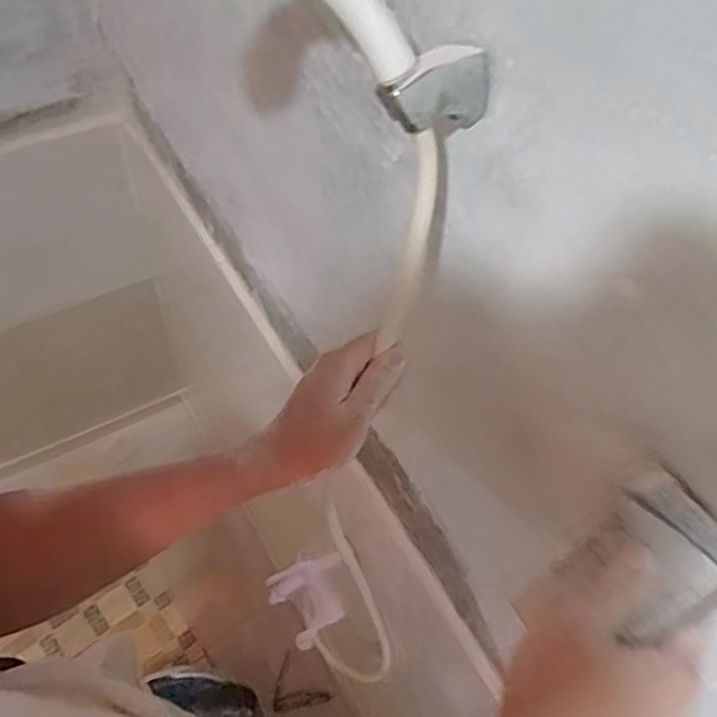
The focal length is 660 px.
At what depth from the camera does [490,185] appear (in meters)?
0.41

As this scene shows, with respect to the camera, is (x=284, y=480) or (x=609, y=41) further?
(x=284, y=480)

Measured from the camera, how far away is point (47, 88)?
3.346ft

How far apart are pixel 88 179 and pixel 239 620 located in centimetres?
115.2

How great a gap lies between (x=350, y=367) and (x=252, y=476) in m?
0.10

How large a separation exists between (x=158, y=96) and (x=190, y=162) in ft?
0.34

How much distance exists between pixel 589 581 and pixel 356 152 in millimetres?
349

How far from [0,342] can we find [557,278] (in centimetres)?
127.7

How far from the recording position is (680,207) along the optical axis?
31.1 centimetres

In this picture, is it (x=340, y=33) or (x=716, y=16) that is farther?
(x=340, y=33)

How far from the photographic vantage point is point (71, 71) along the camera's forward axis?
3.314ft

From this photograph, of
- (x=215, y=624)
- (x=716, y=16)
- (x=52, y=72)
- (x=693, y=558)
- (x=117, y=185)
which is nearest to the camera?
(x=716, y=16)

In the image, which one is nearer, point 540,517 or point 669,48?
point 669,48

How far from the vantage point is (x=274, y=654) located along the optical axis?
1.68 metres

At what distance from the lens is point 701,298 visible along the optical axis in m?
0.32

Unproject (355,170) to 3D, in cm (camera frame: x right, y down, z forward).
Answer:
(-0.4, -15.4, 54.2)

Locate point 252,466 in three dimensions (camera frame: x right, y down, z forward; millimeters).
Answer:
(-75, 76, 457)

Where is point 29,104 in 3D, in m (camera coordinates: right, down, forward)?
(-0.536, -0.414, 1.032)

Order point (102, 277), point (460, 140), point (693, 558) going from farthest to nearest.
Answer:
1. point (102, 277)
2. point (460, 140)
3. point (693, 558)

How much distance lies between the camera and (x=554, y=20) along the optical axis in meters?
0.32

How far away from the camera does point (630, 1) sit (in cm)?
28.7

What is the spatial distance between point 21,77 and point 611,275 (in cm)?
99.2

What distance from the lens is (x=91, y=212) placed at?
1239 millimetres
